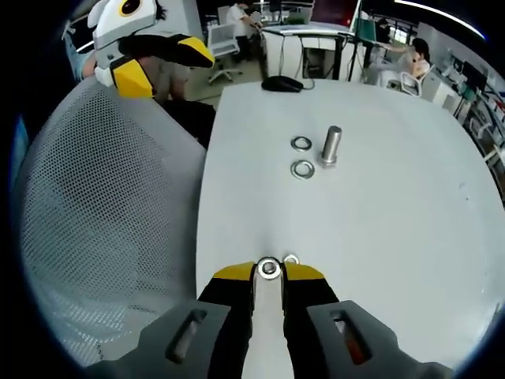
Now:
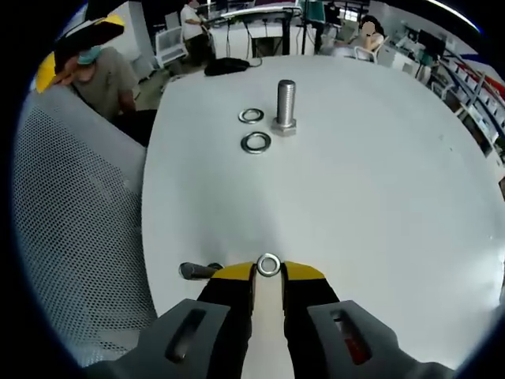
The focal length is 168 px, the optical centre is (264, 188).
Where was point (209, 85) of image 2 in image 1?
[265, 102]
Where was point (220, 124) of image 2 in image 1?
[275, 145]
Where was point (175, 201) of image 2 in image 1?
[232, 204]
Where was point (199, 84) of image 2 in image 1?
[256, 98]
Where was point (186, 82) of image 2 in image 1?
[243, 91]
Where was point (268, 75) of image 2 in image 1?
[319, 102]
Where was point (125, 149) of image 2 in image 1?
[189, 149]
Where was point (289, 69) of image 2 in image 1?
[338, 97]
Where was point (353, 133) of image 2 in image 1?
[380, 174]
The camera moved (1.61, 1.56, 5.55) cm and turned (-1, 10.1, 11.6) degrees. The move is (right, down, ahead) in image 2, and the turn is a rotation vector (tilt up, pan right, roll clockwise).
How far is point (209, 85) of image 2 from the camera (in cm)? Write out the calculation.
In image 1: (265, 102)
Lens distortion: too large to triangulate
Depth ~ 29.3 cm
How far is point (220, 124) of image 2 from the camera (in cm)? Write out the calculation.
In image 1: (275, 145)
Lens distortion: too large to triangulate
Depth ~ 21.5 cm
